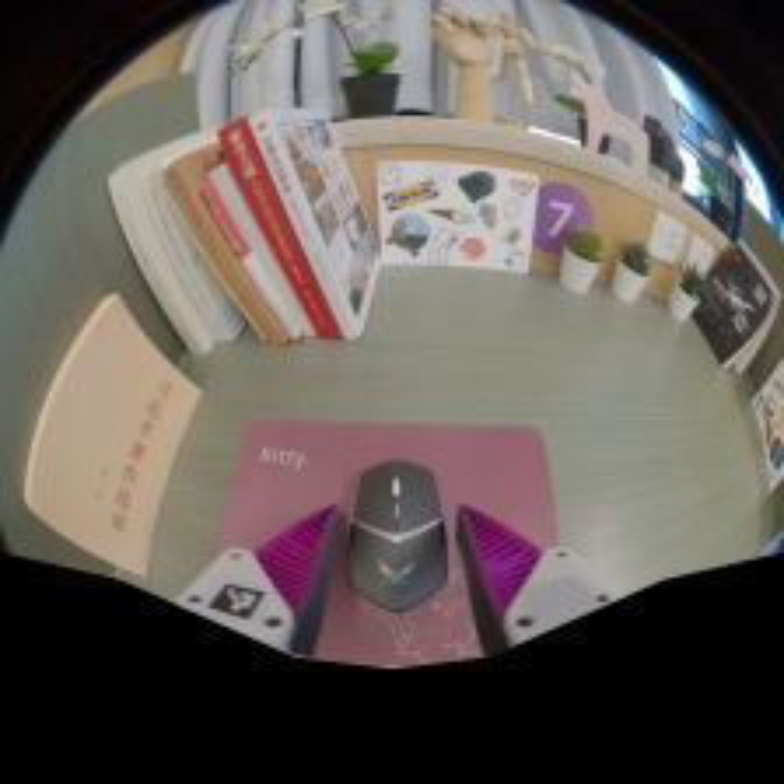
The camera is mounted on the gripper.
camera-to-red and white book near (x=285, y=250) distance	0.23 m
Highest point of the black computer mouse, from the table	0.05 m
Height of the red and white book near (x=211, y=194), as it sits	0.18 m
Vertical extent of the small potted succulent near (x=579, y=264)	0.09 m
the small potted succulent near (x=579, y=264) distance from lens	0.33 m
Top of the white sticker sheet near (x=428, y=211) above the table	0.14 m
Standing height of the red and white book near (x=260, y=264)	0.19 m
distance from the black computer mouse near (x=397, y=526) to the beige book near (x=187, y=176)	0.31 m
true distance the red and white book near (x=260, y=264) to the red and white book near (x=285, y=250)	0.03 m
